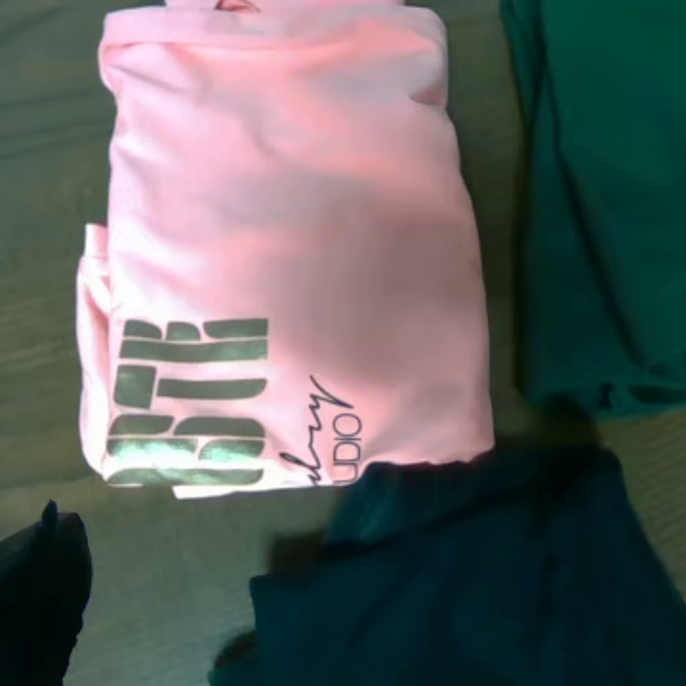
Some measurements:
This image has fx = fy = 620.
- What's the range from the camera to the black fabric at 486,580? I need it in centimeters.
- About 24.1 cm
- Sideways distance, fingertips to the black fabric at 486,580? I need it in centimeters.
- Right: 3.7 cm
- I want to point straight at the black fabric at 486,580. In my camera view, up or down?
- Down
